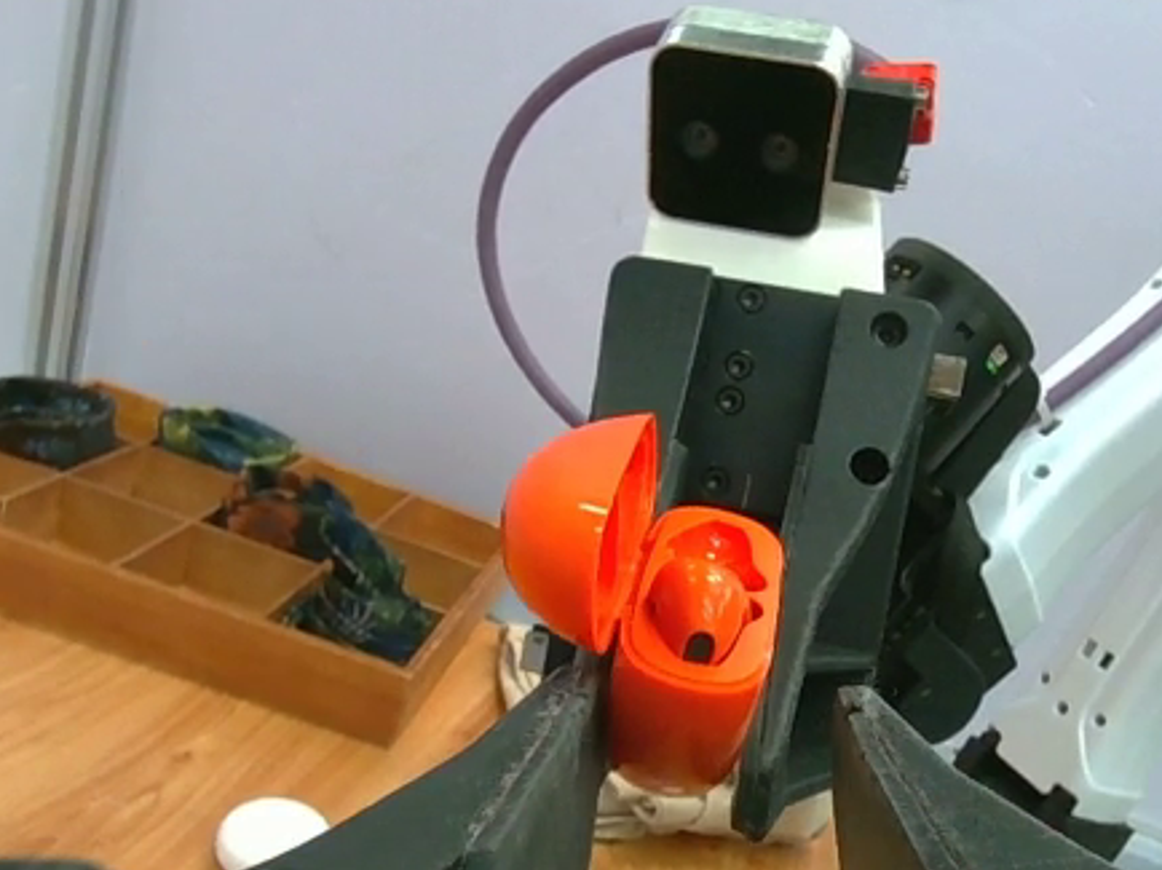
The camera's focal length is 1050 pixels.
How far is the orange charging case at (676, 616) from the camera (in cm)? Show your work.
Actual size ≈ 4.8 cm
Opposite edges: (573, 432), (744, 738)
Apparent size = √((744 − 573)² + (738 − 432)²) = 351 px
Distance = focal length × actual size ÷ apparent size = 1050 × 4.8 ÷ 351 = 14.4 cm
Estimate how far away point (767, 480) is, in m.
0.228
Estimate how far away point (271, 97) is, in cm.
77.3
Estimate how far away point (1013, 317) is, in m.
0.306
